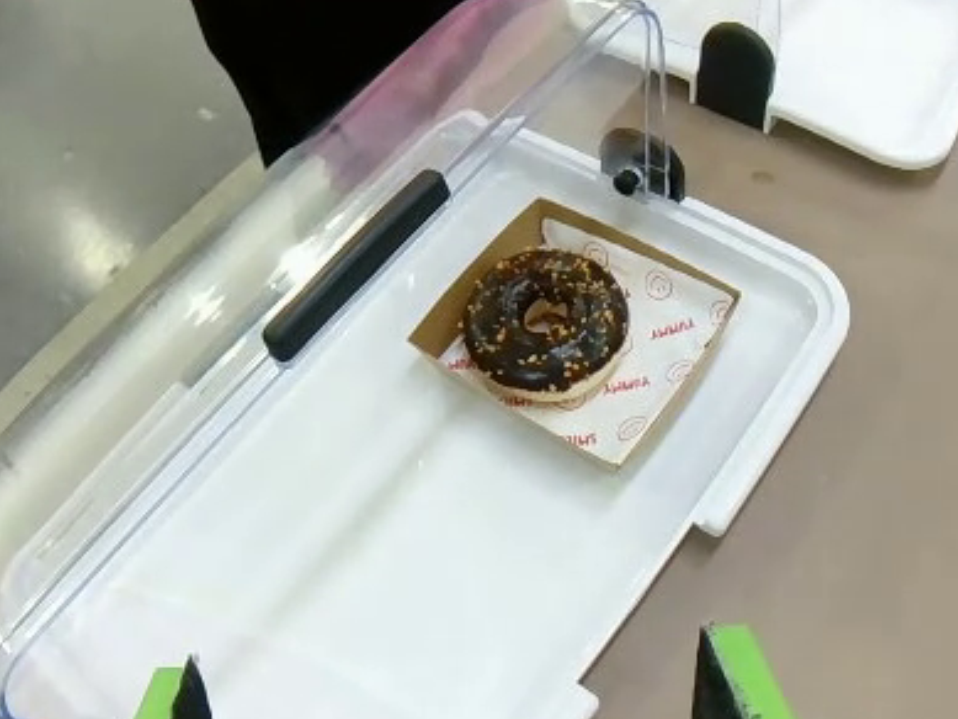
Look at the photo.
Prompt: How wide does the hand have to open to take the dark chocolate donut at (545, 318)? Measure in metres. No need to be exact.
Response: 0.09

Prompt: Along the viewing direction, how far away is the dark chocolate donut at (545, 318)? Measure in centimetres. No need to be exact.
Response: 49

